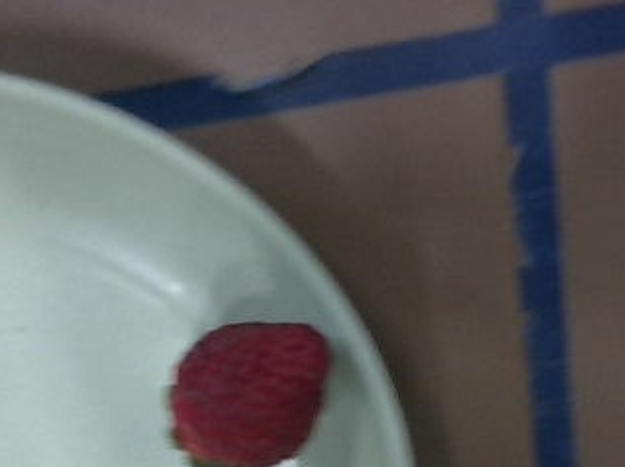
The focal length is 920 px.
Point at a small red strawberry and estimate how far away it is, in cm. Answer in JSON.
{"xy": [247, 393], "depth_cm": 18.1}
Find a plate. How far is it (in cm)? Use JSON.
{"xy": [4, 255], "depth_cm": 19.8}
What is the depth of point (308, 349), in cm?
18.7
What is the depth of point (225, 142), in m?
0.193
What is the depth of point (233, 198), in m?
0.175
